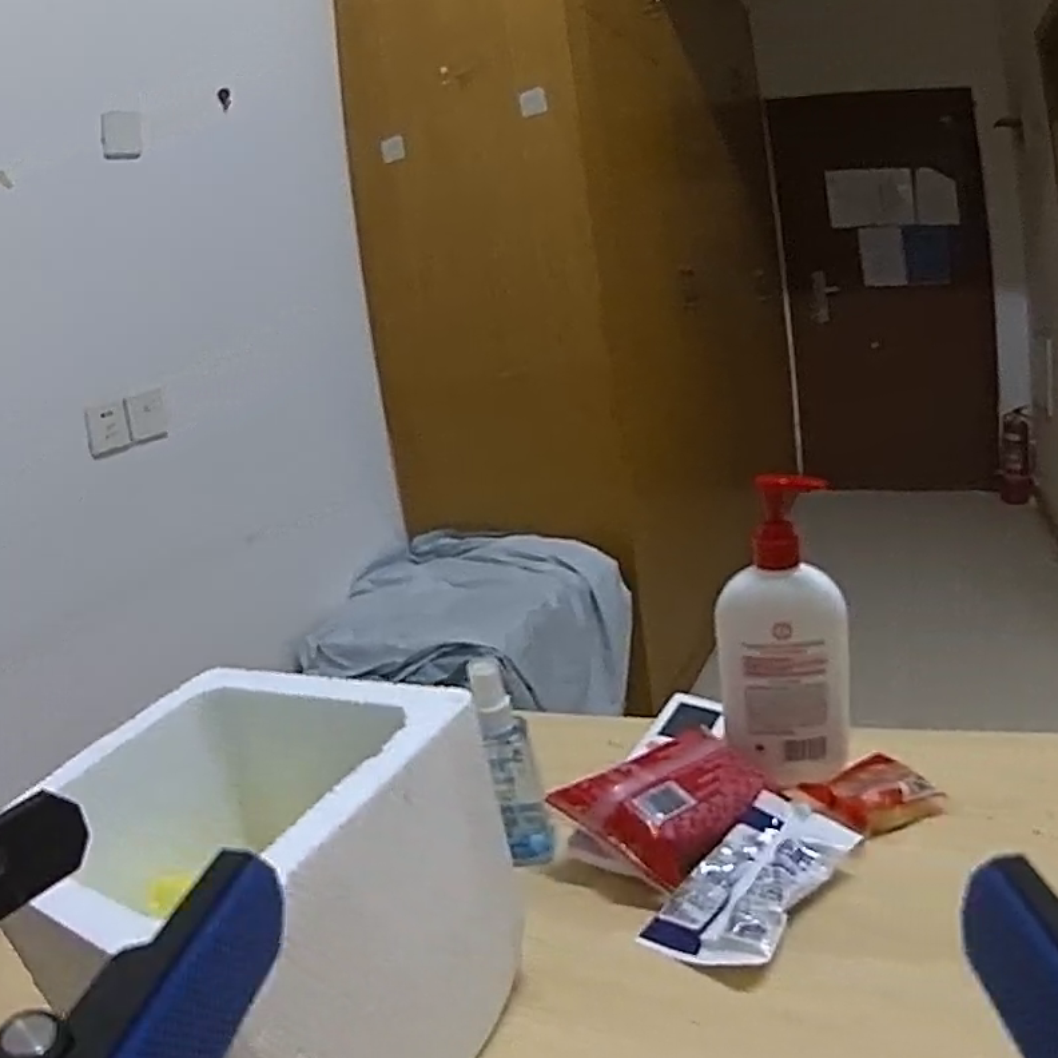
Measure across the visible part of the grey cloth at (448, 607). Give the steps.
Actual size ≈ 62.9 cm
Endpoints: (350, 592), (630, 636)
Size in the image = √((630 - 350)² + (636 - 592)²) = 283 px
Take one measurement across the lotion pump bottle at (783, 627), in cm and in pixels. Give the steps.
Actual size ≈ 7.8 cm
Endpoints: (717, 632), (846, 624)
Size in the image = √((846 - 717)² + (632 - 624)²) = 129 px
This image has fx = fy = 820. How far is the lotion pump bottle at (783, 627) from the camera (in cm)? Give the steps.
Distance = focal length × actual size / size in the image = 820 × 7.8 / 129 = 49.6 cm
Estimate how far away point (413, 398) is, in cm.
185.2
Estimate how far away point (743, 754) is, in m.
0.518
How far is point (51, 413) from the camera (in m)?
1.036
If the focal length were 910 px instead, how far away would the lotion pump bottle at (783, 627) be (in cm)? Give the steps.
Distance = focal length × actual size / size in the image = 910 × 7.8 / 129 = 55.0 cm
